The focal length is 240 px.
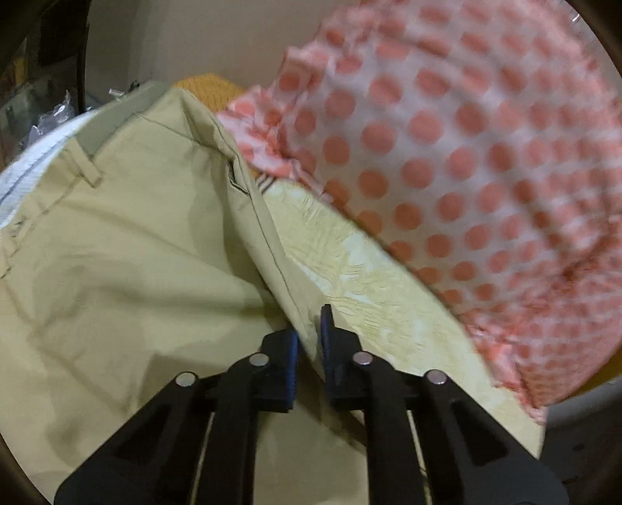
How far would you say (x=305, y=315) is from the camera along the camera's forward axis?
119mm

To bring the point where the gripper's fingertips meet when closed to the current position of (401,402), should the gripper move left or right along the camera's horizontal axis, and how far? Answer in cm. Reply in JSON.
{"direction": "right", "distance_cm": 2.6}

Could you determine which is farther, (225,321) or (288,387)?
(225,321)

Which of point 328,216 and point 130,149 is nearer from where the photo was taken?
point 130,149

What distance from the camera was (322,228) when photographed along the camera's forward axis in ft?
0.72

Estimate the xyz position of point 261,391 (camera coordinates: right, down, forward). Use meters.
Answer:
(-0.016, 0.044, 0.067)

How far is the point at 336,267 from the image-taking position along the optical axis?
0.671ft

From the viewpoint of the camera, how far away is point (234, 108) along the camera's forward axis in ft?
0.76

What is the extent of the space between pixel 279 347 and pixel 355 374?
0.03m

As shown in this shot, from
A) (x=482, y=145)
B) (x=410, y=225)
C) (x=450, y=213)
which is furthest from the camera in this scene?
(x=410, y=225)

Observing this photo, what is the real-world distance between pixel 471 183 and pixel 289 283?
184mm

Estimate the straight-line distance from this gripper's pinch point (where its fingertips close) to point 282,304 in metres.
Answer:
0.02

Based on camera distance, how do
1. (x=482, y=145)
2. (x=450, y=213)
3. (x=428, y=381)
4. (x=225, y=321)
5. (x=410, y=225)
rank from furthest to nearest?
(x=410, y=225), (x=450, y=213), (x=482, y=145), (x=225, y=321), (x=428, y=381)

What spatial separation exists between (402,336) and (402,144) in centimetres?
17.2

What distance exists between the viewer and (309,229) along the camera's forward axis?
210 millimetres

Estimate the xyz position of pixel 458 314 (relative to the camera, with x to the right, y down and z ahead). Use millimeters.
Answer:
(187, 76, 257)

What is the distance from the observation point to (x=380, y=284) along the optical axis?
21.9 centimetres

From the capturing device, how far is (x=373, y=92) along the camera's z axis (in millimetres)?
165

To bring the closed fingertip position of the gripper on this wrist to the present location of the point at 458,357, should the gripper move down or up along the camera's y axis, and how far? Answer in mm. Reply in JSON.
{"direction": "down", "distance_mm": 91}

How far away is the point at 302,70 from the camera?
0.688ft

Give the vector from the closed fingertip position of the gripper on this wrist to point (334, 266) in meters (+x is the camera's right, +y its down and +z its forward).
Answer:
(0.021, -0.025, 0.073)

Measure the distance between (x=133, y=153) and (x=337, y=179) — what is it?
0.19 m

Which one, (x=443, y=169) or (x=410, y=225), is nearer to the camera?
(x=443, y=169)

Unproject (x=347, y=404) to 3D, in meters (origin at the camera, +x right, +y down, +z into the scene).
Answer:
(0.012, 0.048, 0.065)

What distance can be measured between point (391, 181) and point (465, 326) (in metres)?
0.22

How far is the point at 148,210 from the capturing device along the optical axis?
136 millimetres

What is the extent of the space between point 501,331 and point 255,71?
55.3 cm
